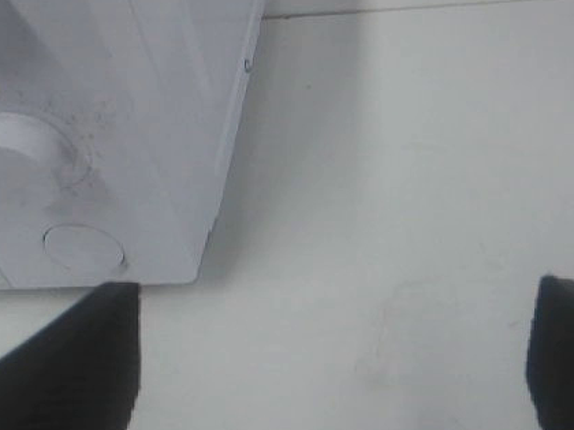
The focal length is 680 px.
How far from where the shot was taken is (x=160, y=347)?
0.334 meters

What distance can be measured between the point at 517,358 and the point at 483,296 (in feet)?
0.112

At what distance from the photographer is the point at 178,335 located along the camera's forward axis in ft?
1.107

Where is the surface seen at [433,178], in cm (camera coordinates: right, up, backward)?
(8.3, 2.1, -38.0)

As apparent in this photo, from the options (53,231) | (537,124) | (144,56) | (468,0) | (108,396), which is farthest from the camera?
(468,0)

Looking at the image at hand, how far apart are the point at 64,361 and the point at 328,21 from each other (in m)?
0.437

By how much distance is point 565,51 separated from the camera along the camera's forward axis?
1.435 ft

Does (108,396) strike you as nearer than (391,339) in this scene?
Yes

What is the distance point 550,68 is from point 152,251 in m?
0.279

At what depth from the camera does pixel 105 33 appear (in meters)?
0.235

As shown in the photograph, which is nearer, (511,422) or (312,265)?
(511,422)

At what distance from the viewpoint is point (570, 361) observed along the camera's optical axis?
10.4 cm

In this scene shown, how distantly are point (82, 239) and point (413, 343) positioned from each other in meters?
0.155

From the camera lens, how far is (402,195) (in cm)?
37.4

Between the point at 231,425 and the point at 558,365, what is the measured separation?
215 mm

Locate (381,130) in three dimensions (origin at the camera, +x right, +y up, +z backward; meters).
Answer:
(0.058, 0.052, -0.411)

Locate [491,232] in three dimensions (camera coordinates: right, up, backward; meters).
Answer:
(0.106, -0.009, -0.349)

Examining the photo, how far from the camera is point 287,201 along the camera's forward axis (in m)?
0.383

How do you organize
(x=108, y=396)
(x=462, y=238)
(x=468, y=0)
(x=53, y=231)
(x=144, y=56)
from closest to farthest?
1. (x=108, y=396)
2. (x=144, y=56)
3. (x=53, y=231)
4. (x=462, y=238)
5. (x=468, y=0)

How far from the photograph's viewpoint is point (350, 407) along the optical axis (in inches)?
11.79

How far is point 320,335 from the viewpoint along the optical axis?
32.5cm

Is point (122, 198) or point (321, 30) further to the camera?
point (321, 30)

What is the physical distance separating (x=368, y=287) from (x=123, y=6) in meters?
0.175
